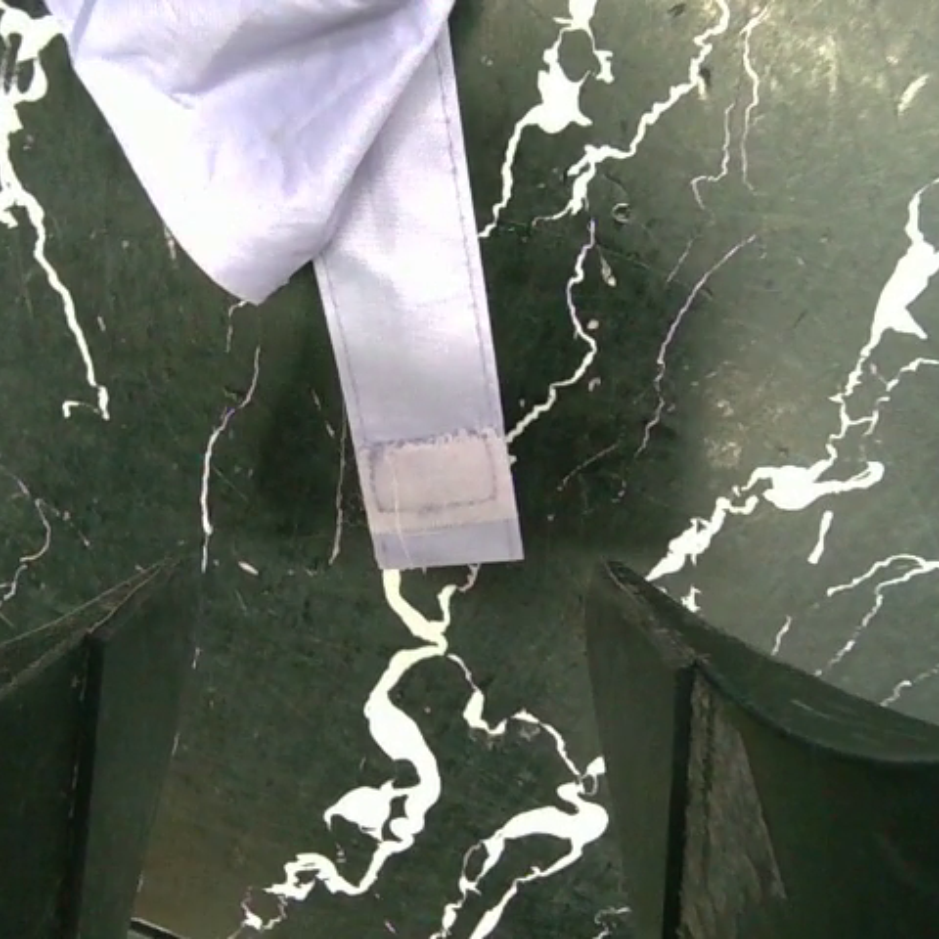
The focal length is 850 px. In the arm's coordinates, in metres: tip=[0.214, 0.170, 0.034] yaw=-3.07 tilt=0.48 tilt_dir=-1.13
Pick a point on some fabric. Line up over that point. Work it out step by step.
Fabric: at (276, 102)
Where the gripper would land: (414, 513)
Offset right in the picture ≈ -0.022 m
Offset up in the picture ≈ 0.077 m
Picture right, in the arm's axes = (cos(yaw), sin(yaw)) = (cos(-3.07), sin(-3.07)) = (-0.997, -0.072)
Picture up, in the arm's axes = (-sin(yaw), cos(yaw)) = (0.072, -0.997)
Move = offset right · picture right + offset up · picture up = -0.022 · (-0.997, -0.072) + 0.077 · (0.072, -0.997) = (0.027, -0.075) m
New position = tip + move = (0.214, 0.170) + (0.027, -0.075) = (0.241, 0.095) m
Distance to move = √(0.027² + (-0.075)²) = 0.080 m
Lined up already (within 0.02 m)? 0.080 ≥ 0.02, so no
